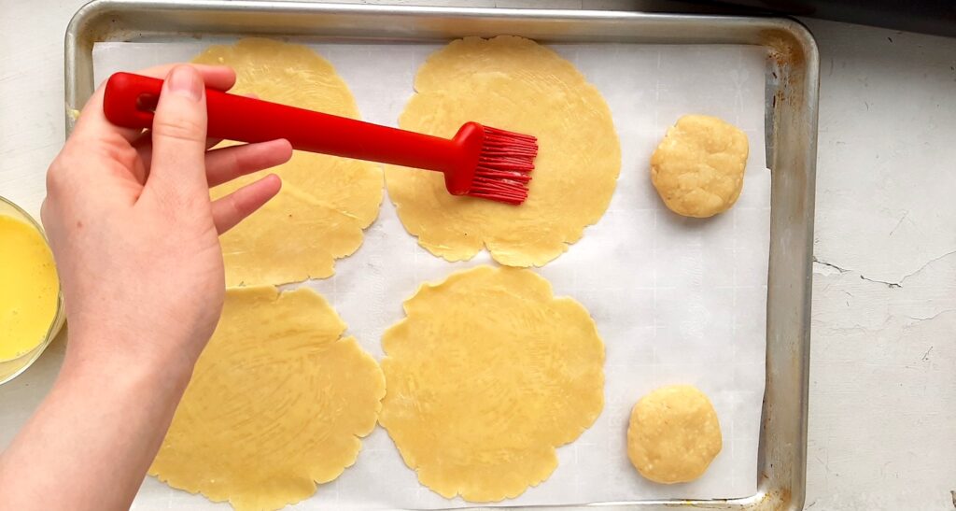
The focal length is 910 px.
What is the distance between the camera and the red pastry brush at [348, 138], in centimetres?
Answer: That's 42.2 cm.
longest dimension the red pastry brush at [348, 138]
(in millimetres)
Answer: close to 205 mm
